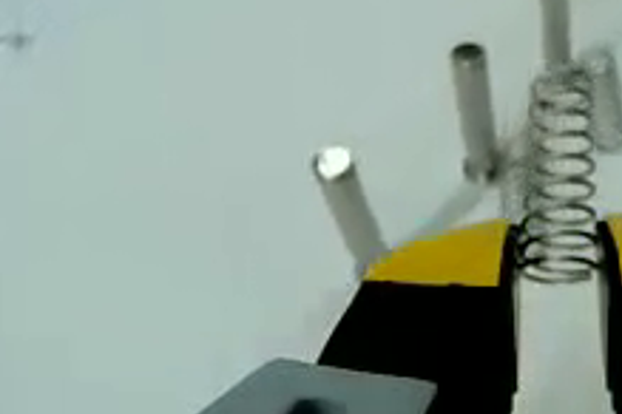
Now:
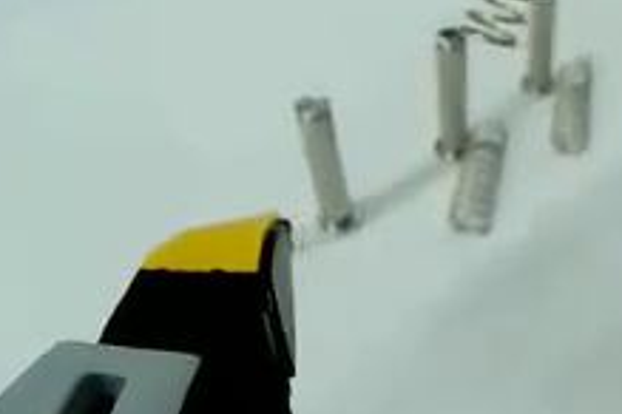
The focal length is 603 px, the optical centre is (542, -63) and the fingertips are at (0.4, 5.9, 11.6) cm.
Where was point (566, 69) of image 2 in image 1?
[586, 60]
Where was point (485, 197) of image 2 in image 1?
[529, 214]
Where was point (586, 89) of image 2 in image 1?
[612, 78]
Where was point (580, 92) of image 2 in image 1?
[607, 82]
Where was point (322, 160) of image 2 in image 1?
[351, 216]
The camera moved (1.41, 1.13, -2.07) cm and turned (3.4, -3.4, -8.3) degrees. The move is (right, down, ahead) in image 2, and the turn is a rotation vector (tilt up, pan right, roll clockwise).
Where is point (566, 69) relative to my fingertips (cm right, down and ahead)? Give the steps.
Match in image 1: (586, 60)
Lens distortion: small
With the camera's turn undone = (586, 60) rotated by (-3.4, 3.4, 8.3) degrees = (602, 106)
Parallax in y = 106 − 69 = 37 px
Pixels from centre = 106 − (-63) = 169 px
Depth = (focal length × move down − pixels from centre × move ahead) ÷ parallax = (603 × 1.13 − 169 × (-2.07)) ÷ 37 = (681.39 − (-349.83)) ÷ 37 = 1031.22 ÷ 37 = 27.9 cm
Right of the camera = (x − centre x) × depth ÷ focal length = (566 − 542) × 27.9 ÷ 603 = 1.1 cm
Down from the camera = (y − centre y) × depth ÷ focal length = (69 − (-63)) × 27.9 ÷ 603 = 6.1 cm
From the fingertips = (right, down, depth) − fingertips = (1.1, 6.1, 27.9) − (0.4, 5.9, 11.6) = (0.7, 0.2, 16.3) cm
Between the fingers? no
